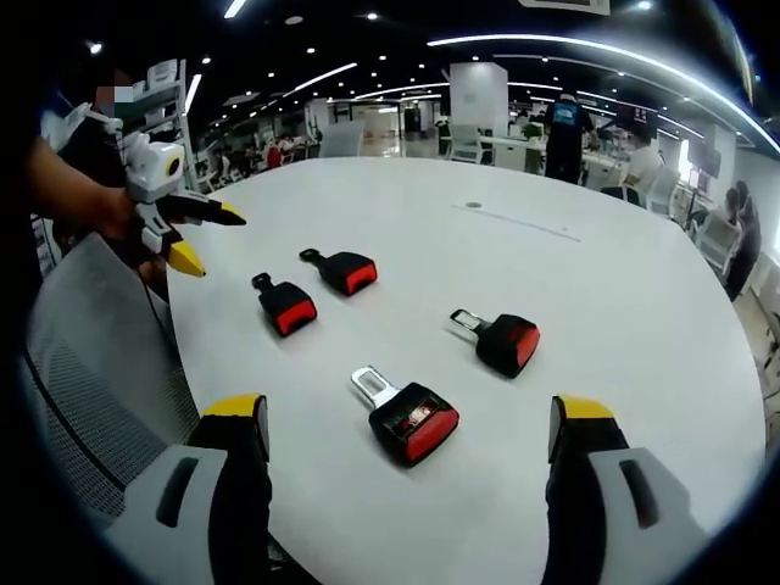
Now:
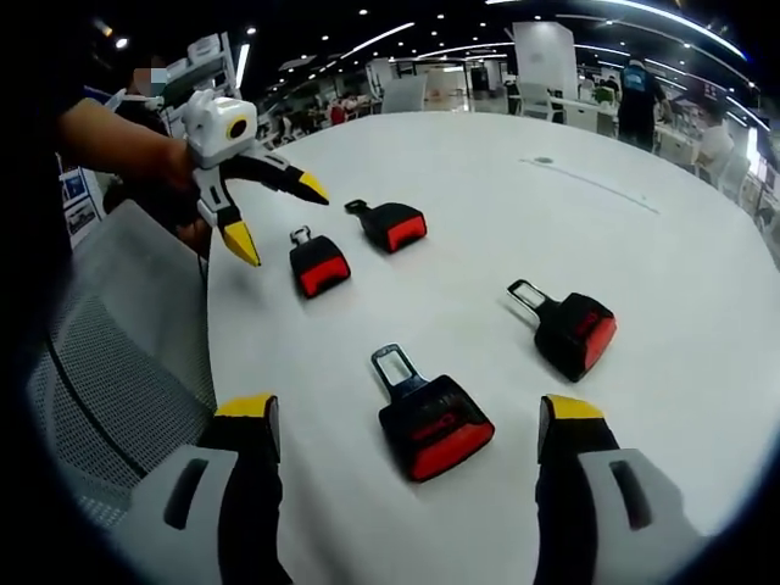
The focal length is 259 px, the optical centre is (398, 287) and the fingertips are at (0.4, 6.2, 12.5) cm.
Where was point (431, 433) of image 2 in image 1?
[413, 422]
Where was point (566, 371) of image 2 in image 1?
[504, 370]
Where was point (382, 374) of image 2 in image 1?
[361, 390]
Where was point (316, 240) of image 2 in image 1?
[281, 286]
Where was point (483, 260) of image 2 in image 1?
[426, 296]
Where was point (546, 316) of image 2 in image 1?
[483, 333]
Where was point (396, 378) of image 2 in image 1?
[374, 392]
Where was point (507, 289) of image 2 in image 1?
[449, 317]
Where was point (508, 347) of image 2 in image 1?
[456, 360]
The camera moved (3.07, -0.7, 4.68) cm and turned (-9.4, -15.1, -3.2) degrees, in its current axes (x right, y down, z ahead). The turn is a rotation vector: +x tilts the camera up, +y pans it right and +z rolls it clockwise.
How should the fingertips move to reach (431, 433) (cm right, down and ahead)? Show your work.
Match in image 1: (413, 422)
Lens distortion: noticeable, but triangulation still works here
Corrected for the turn = (413, 422) rotated by (9.4, 15.1, 3.2) degrees = (474, 379)
Disparity in y = 379 − 433 = -54 px
Pixels from centre = 379 − 287 = 92 px
Depth = (focal length × move down − pixels from centre × move ahead) ÷ disparity = (259 × (-0.7) − 92 × 4.68) ÷ (-54) = (-181.3 − 430.56) ÷ (-54) = -611.86 ÷ (-54) = 11.3 cm
Right of the camera ≈ 1.6 cm
Down from the camera ≈ 7.2 cm
From the fingertips = (right, down, depth) − fingertips = (1.6, 7.2, 11.3) − (0.4, 6.2, 12.5) = (1.2, 1.0, -1.2) cm
Between the fingers? maybe
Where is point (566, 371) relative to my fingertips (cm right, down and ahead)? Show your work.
Match in image 1: (504, 370)
Lens distortion: too large to triangulate
Depth ≈ 13.6 cm
Right of the camera ≈ 10.9 cm
Down from the camera ≈ 5.4 cm
From the fingertips = (right, down, depth) − fingertips = (10.9, 5.4, 13.6) − (0.4, 6.2, 12.5) = (10.5, -0.8, 1.1) cm
Between the fingers? no
